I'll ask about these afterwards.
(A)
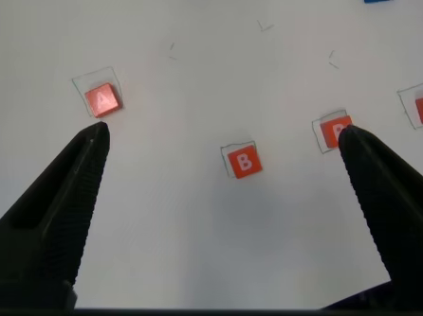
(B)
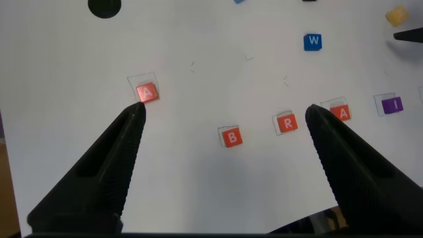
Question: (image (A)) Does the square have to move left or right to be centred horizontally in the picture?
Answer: right

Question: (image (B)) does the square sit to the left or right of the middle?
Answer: right

